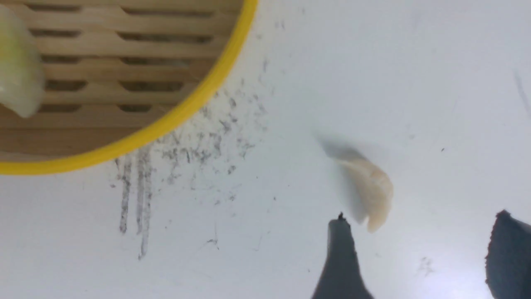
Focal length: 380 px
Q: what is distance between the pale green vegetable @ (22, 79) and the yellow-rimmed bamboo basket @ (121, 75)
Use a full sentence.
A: A straight line from the pale green vegetable @ (22, 79) to the yellow-rimmed bamboo basket @ (121, 75) would be 5.0 centimeters long.
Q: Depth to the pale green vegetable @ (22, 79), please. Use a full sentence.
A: The pale green vegetable @ (22, 79) is at a depth of 20.0 centimeters.
